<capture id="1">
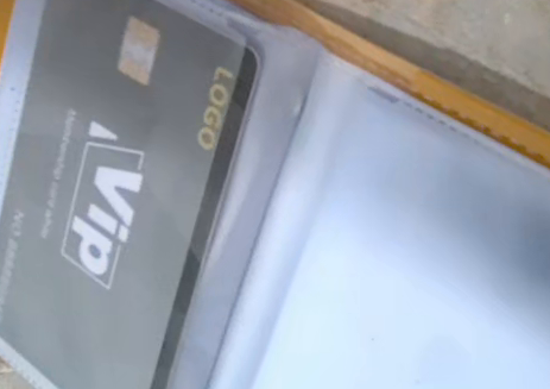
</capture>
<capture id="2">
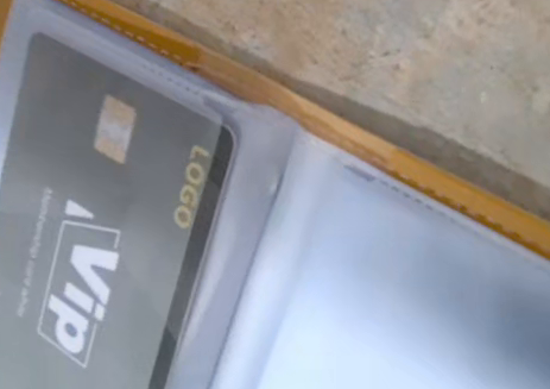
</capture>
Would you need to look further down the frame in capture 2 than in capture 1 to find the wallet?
Yes.
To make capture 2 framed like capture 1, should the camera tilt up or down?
Down.
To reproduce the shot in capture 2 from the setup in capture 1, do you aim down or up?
Up.
